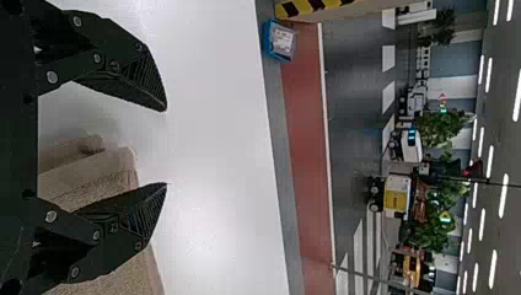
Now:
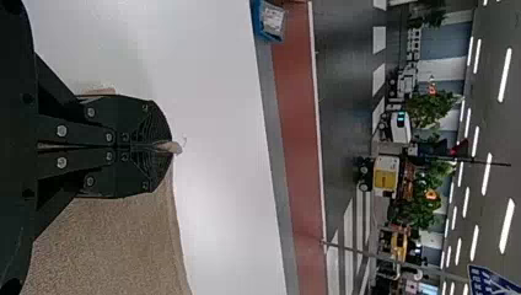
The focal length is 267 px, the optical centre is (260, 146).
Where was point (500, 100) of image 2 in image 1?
[515, 119]
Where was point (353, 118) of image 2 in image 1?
[362, 137]
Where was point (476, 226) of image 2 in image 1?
[494, 251]
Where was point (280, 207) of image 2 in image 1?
[288, 228]
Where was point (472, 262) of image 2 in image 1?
[491, 290]
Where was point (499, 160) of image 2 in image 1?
[516, 182]
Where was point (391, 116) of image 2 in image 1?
[401, 134]
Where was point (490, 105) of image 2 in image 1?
[504, 124]
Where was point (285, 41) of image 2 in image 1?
[295, 61]
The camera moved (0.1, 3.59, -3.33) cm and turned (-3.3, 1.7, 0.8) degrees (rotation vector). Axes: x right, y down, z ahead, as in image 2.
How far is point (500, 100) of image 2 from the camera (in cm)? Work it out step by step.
In image 1: (515, 119)
Lens distortion: small
With the camera's turn undone = (515, 119) rotated by (3.3, -1.7, -0.8) degrees = (502, 101)
Shift in x = 502 - 500 = 2 px, too small to triangulate
Estimated depth ≈ 666.9 cm
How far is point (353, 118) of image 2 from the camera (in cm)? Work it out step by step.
In image 1: (362, 137)
Lens distortion: small
With the camera's turn undone = (362, 137) rotated by (3.3, -1.7, -0.8) degrees = (353, 120)
Shift in y = 120 - 118 = 2 px, too small to triangulate
Estimated depth ≈ 461.9 cm
